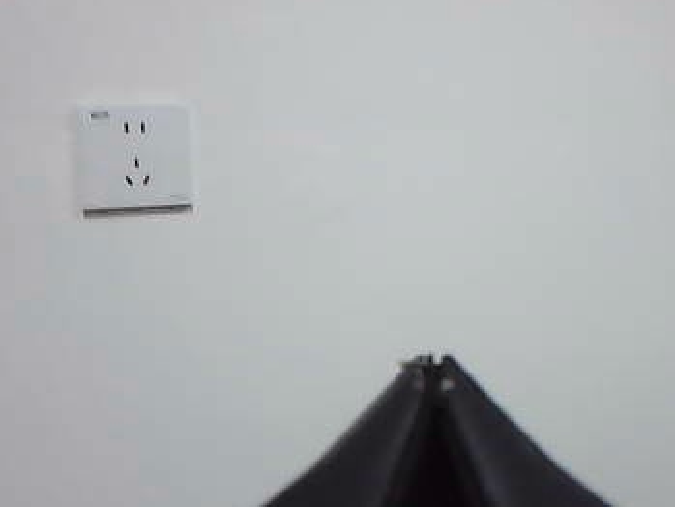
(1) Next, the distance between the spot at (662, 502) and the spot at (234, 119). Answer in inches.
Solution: 22.3 inches
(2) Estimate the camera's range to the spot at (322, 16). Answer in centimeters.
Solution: Estimated at 79.3 centimeters.
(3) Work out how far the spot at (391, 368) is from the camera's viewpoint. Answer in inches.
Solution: Roughly 32.2 inches.
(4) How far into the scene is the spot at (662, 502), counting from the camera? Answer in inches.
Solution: Looks like 34.5 inches.
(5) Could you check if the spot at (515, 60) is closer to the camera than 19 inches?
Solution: Nope
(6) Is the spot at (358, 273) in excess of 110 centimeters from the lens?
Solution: Nope
